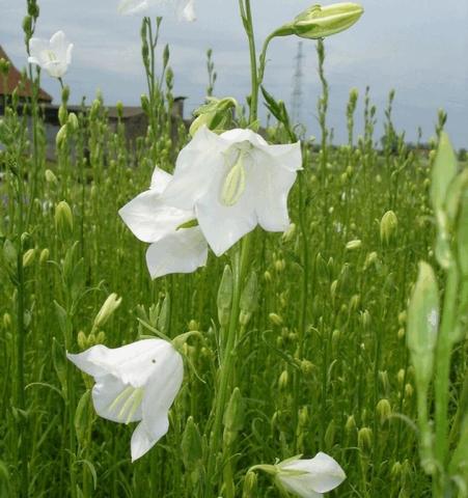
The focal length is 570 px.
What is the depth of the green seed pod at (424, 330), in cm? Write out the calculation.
Edge pixels: (427, 262), (418, 385)
Physical size: about 2.0 cm
Apparent size = sqrt((427 - 418)^2 + (385 - 262)^2) = 123 px
Depth = focal length * physical size / apparent size = 570 * 2.0 / 123 = 9.3 cm
